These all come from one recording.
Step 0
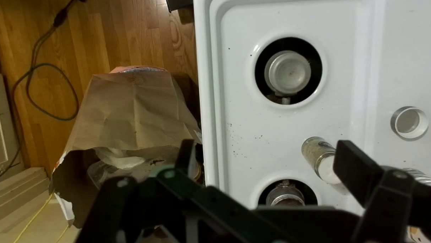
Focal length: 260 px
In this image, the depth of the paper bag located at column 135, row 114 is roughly 61.2 centimeters.
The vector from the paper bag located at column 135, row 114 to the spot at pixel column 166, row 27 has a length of 92.9 centimeters.
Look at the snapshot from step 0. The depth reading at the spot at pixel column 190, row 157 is 13.5 centimeters.
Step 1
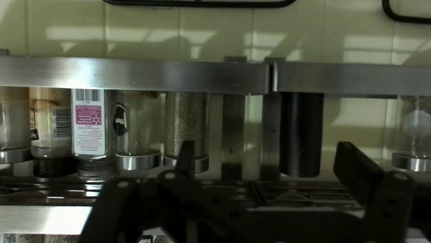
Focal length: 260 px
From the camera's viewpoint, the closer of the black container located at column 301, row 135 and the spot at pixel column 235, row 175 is the black container located at column 301, row 135.
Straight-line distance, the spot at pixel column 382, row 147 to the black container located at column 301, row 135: 16.0 centimeters.
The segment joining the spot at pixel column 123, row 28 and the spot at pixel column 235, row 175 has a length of 21.4 centimeters.
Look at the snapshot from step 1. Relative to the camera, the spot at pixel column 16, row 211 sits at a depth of 22.8 centimeters.
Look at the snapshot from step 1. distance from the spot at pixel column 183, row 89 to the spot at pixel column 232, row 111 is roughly 9.9 centimeters
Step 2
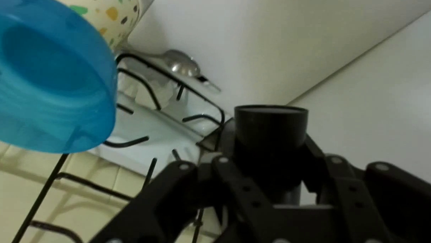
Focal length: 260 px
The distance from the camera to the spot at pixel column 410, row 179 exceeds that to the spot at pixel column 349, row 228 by 3.6 centimeters.
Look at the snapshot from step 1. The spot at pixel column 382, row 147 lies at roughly 33.3 centimeters from the camera.
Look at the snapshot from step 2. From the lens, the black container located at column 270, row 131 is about 13.3 centimeters away.
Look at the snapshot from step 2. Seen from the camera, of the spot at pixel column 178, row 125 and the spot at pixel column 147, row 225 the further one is the spot at pixel column 178, row 125.
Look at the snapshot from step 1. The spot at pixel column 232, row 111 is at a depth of 30.7 centimeters.
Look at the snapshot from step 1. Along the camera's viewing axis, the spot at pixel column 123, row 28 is 29.4 centimeters out.
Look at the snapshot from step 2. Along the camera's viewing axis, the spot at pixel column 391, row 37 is 39.3 centimeters out.
